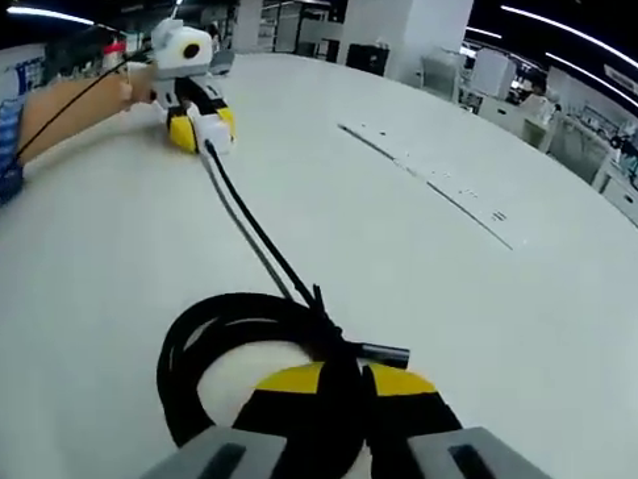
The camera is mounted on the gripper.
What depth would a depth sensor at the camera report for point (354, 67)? 246.8 cm
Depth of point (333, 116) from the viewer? 45.6 cm
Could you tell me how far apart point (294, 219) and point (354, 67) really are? 287.9 cm
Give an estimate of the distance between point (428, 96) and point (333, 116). 61.7 cm
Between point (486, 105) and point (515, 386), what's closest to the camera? Point (515, 386)
